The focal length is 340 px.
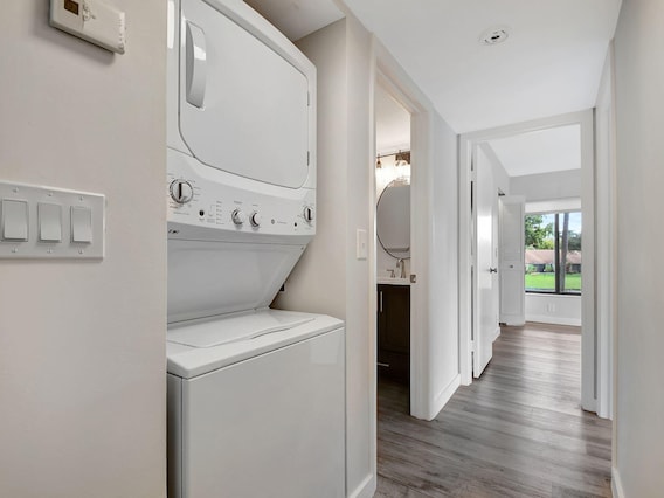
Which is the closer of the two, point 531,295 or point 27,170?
point 27,170

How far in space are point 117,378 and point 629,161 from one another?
1939 millimetres

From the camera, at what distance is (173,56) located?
924mm

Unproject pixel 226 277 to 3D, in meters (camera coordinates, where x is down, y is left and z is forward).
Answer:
(0.10, 0.39, 1.25)

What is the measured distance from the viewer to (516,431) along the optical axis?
2.23 metres

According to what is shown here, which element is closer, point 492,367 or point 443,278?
point 443,278

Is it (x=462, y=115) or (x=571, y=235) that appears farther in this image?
(x=571, y=235)

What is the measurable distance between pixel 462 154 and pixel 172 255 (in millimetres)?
2759

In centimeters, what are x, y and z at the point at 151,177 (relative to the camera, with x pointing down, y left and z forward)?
(-16, 40, 76)

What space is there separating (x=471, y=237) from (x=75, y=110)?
3.00 metres

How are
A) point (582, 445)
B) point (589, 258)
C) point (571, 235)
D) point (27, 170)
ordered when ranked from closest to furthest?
point (27, 170) → point (582, 445) → point (589, 258) → point (571, 235)

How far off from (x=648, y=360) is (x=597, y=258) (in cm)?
159

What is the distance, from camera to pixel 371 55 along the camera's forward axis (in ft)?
5.57

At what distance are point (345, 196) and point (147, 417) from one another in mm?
1055

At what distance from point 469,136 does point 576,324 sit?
409 centimetres

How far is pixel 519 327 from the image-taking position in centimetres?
533

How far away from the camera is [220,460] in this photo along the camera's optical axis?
861 mm

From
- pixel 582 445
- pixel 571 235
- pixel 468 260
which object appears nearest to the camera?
pixel 582 445

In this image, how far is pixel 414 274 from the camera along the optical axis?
2.43m

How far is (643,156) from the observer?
4.03 feet

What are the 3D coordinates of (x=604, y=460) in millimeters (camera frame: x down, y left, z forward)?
(1181, -1527, 1945)

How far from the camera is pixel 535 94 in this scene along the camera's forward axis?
2342 mm

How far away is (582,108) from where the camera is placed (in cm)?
256
